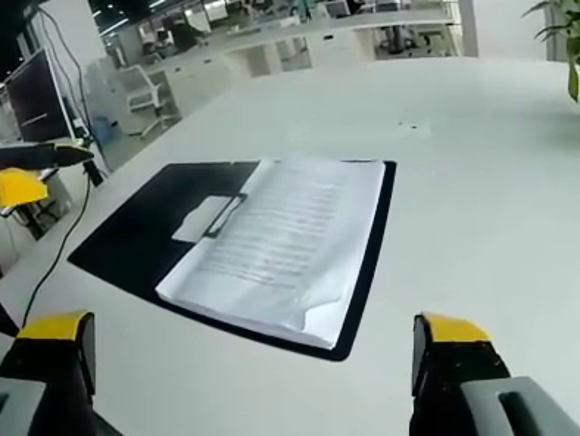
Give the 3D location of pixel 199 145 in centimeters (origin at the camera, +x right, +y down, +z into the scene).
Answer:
(-21.7, -17.5, 71.2)

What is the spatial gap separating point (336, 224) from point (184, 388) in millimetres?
247

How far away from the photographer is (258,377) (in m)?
0.249

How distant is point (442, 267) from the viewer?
29.5 cm

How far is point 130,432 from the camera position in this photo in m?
0.210

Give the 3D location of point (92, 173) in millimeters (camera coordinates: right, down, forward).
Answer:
(-566, -120, 757)

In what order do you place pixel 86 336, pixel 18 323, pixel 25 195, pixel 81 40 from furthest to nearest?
1. pixel 81 40
2. pixel 18 323
3. pixel 25 195
4. pixel 86 336

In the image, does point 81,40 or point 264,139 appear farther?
point 81,40

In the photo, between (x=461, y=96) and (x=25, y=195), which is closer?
(x=25, y=195)

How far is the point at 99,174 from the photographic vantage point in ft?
2.547

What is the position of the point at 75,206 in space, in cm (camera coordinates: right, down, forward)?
(-50.6, -1.5, 61.4)

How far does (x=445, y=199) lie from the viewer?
0.371m

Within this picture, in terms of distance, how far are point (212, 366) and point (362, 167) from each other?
1.135ft

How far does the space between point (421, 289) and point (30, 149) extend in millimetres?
423

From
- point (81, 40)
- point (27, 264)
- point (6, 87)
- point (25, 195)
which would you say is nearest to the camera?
point (25, 195)

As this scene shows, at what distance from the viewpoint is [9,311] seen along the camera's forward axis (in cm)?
35.6

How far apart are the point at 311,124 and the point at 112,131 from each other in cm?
373.2

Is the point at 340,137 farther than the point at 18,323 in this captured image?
Yes

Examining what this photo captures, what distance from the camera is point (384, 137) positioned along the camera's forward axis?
0.531 metres

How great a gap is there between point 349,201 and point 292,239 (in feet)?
0.318

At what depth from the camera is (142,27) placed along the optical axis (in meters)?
3.980

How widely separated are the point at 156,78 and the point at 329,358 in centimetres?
350.6

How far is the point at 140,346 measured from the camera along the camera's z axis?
0.291 meters
